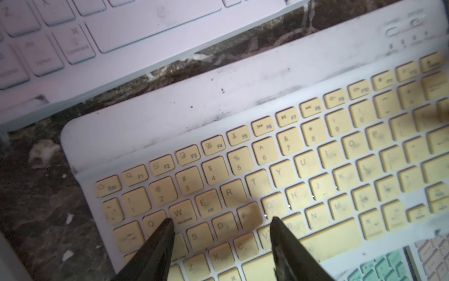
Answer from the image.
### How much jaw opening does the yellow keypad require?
1.4 cm.

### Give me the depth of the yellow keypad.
10.0 cm.

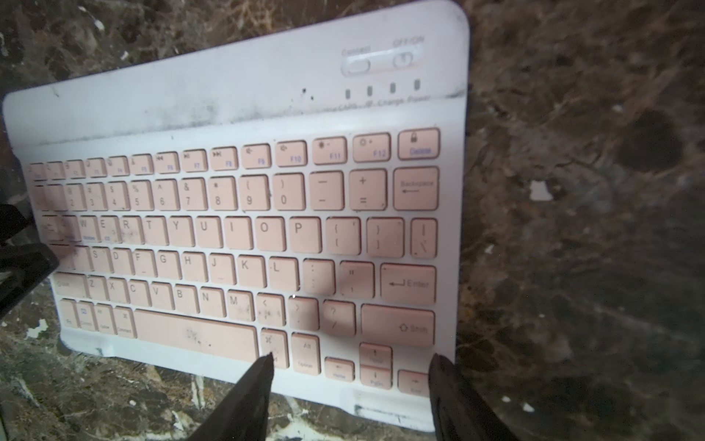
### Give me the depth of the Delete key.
8.7 cm.

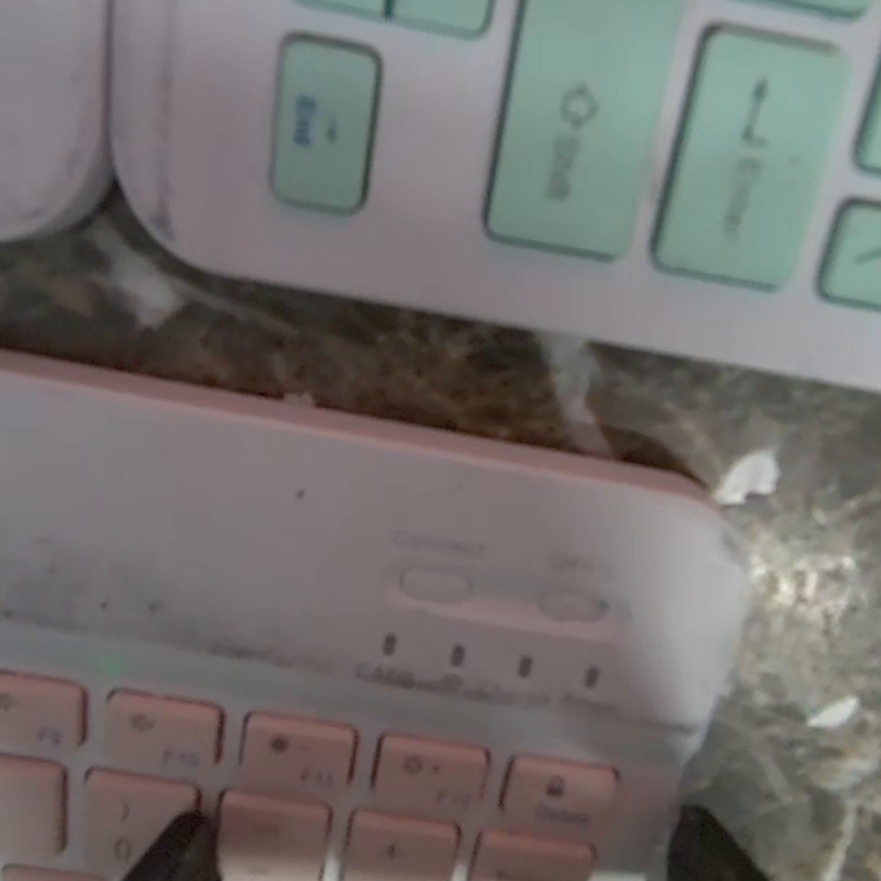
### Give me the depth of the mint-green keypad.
6.9 cm.

